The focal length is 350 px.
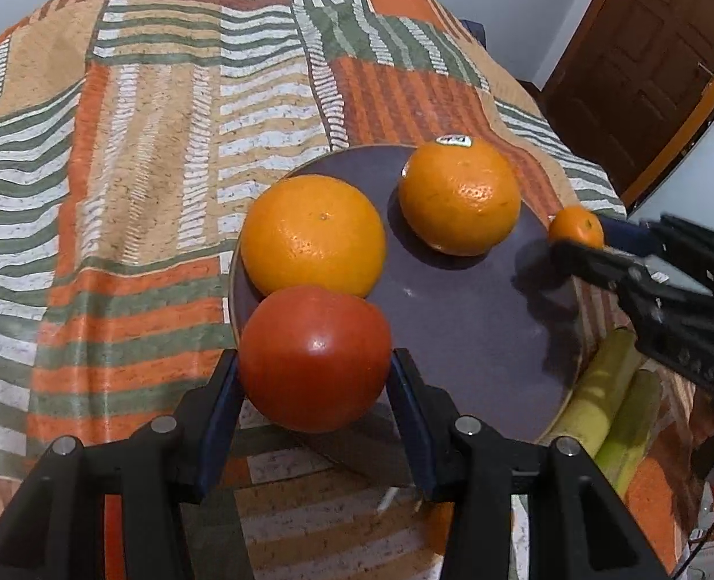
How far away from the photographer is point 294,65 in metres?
0.241

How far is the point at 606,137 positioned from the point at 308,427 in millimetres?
2100

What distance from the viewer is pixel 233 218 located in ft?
0.581

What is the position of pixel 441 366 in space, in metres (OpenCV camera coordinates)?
(0.043, 0.038, 0.170)

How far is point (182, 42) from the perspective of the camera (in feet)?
0.728

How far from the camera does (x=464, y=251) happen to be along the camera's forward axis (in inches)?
6.93

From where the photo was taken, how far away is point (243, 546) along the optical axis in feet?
0.361

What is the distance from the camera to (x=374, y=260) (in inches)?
5.80

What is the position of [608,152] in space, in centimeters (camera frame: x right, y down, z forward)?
(140.1, -70.3, 144.6)

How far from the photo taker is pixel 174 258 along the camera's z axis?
0.163 metres

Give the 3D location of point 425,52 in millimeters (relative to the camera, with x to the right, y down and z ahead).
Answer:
(78, -243, 302)

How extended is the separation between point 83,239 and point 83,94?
136 millimetres

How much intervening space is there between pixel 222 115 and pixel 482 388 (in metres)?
0.250

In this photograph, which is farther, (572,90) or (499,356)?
(572,90)

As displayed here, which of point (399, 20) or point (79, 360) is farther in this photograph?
point (399, 20)

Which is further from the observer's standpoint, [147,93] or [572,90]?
[572,90]

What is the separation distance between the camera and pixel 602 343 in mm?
195

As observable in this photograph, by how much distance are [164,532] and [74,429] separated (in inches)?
4.78

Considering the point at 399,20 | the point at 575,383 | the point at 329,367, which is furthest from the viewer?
the point at 399,20

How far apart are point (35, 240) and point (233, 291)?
148 millimetres

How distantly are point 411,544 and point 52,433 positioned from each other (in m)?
0.171

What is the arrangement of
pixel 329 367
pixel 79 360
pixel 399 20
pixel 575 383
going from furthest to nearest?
pixel 399 20
pixel 575 383
pixel 79 360
pixel 329 367

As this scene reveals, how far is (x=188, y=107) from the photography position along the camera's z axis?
0.209 metres
